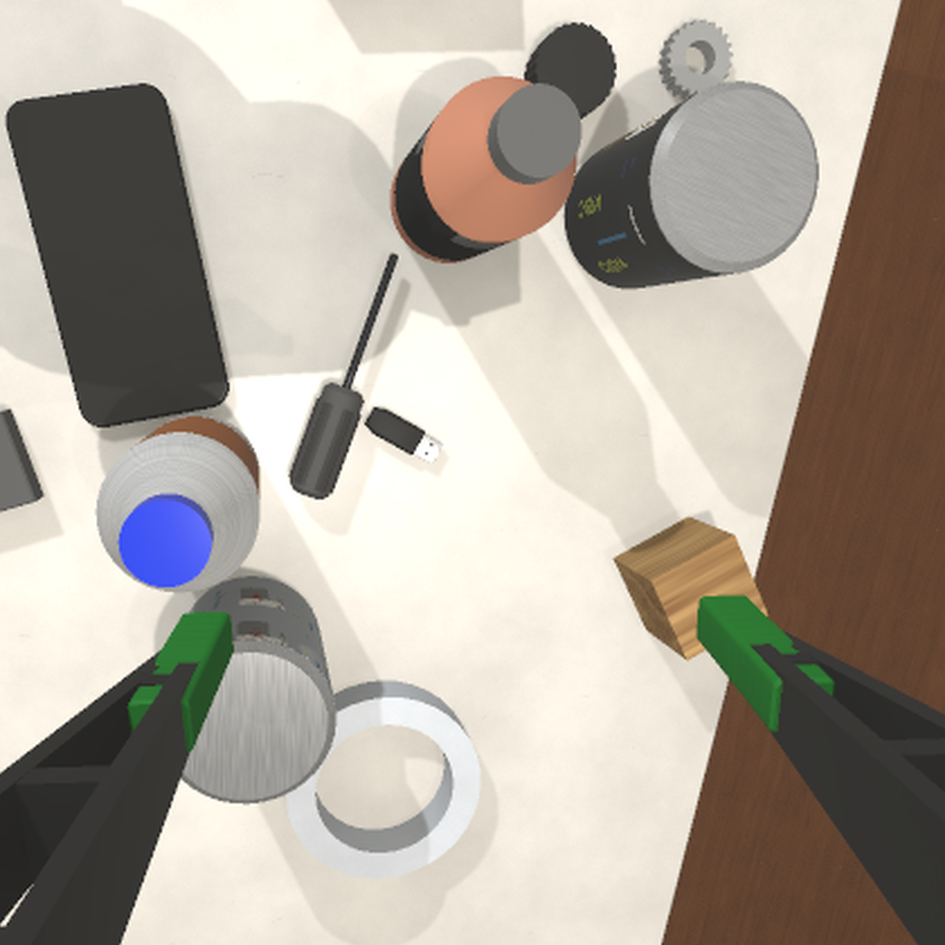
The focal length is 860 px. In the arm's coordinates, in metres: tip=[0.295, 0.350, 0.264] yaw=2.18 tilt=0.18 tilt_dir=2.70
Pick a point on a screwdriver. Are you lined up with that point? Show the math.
Screwdriver: pixel (334, 417)
Going straight down, the gripper lands at: (334, 446)
Error right in the image ≈ 0.001 m
Error up in the image ≈ 0.015 m
Image right, in the arm's axes = (cos(yaw), sin(yaw)) = (cos(2.18), sin(2.18)) = (-0.572, 0.820)
Image up, in the arm's axes = (-sin(yaw), cos(yaw)) = (-0.820, -0.572)
Move = error right × image right + error up × image up = 0.001 × (-0.572, 0.820) + 0.015 × (-0.820, -0.572) = (-0.013, -0.008) m
Target = tip + move = (0.295, 0.350) + (-0.013, -0.008) = (0.282, 0.342) m
Length of the move = √((-0.013)² + (-0.008)²) = 0.015 m
Lined up (within 0.02 m)? 0.015 < 0.02, so yes
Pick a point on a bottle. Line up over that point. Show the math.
Bottle: pixel (174, 523)
Going straight down, the gripper lands at: (334, 446)
Error right in the image ≈ -0.065 m
Error up in the image ≈ -0.006 m
Image right, in the arm's axes = (cos(yaw), sin(yaw)) = (cos(2.18), sin(2.18)) = (-0.572, 0.820)
Image up, in the arm's axes = (-sin(yaw), cos(yaw)) = (-0.820, -0.572)
Move = error right × image right + error up × image up = -0.065 × (-0.572, 0.820) + (-0.006) × (-0.820, -0.572) = (0.042, -0.050) m
Target = tip + move = (0.295, 0.350) + (0.042, -0.050) = (0.337, 0.300) m
Length of the move = √(0.042² + (-0.050)²) = 0.065 m
Already lined up (within 0.02 m)? 0.065 ≥ 0.02, so no
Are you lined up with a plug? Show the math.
Plug: pixel (403, 435)
Going straight down, the gripper lands at: (334, 446)
Error right in the image ≈ 0.038 m
Error up in the image ≈ 0.003 m
Image right, in the arm's axes = (cos(yaw), sin(yaw)) = (cos(2.18), sin(2.18)) = (-0.572, 0.820)
Image up, in the arm's axes = (-sin(yaw), cos(yaw)) = (-0.820, -0.572)
Move = error right × image right + error up × image up = 0.038 × (-0.572, 0.820) + 0.003 × (-0.820, -0.572) = (-0.024, 0.029) m
Target = tip + move = (0.295, 0.350) + (-0.024, 0.029) = (0.271, 0.379) m
Length of the move = √((-0.024)² + 0.029²) = 0.038 m
Lined up (within 0.02 m)? 0.038 ≥ 0.02, so no
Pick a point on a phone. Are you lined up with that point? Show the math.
Phone: pixel (120, 253)
Going straight down, the gripper lands at: (334, 446)
Error right in the image ≈ -0.096 m
Error up in the image ≈ 0.096 m
Image right, in the arm's axes = (cos(yaw), sin(yaw)) = (cos(2.18), sin(2.18)) = (-0.572, 0.820)
Image up, in the arm's axes = (-sin(yaw), cos(yaw)) = (-0.820, -0.572)
Move = error right × image right + error up × image up = -0.096 × (-0.572, 0.820) + 0.096 × (-0.820, -0.572) = (-0.024, -0.134) m
Target = tip + move = (0.295, 0.350) + (-0.024, -0.134) = (0.271, 0.216) m
Length of the move = √((-0.024)² + (-0.134)²) = 0.136 m
Lined up (within 0.02 m)? 0.136 ≥ 0.02, so no
